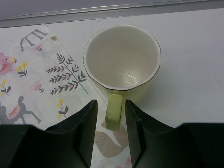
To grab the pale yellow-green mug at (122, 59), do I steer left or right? right
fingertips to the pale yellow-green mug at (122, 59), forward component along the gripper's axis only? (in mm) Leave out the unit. 67
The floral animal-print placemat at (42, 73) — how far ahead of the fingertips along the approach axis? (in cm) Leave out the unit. 11.5
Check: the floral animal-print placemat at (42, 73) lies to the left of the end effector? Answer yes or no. yes
